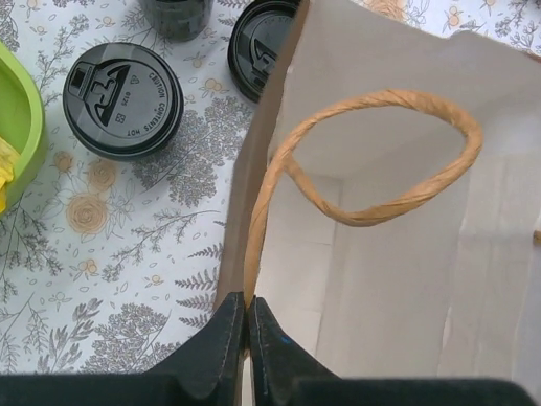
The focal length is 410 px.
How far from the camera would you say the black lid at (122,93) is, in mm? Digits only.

306

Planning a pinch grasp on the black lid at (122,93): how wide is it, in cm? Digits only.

8.7

